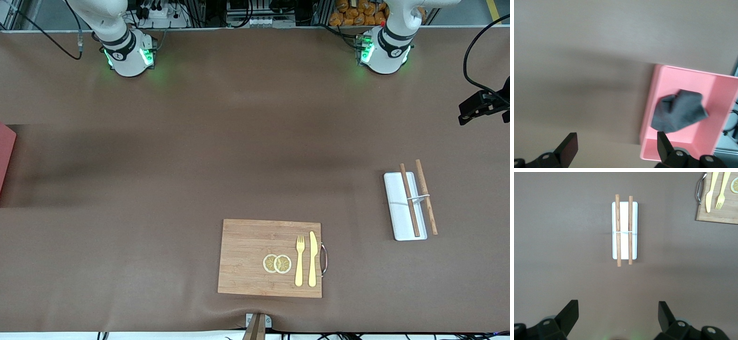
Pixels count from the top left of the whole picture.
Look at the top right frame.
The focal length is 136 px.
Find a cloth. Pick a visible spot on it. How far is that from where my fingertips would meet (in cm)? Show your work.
Where the fingertips would meet: at (618, 133), depth ≈ 16.4 cm
Cloth: at (678, 110), depth ≈ 48.1 cm
Forward = object depth − fingertip depth = 48.1 − 16.4 = 31.7 cm
Right of the fingertips ≈ 19.5 cm
Down from the fingertips ≈ 3.4 cm
Total distance = √(forward² + right² + down²) = √(31.7² + 19.5² + 3.4²) = 37.4 cm
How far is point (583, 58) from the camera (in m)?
0.452
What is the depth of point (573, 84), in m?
0.476
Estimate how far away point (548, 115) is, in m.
0.506
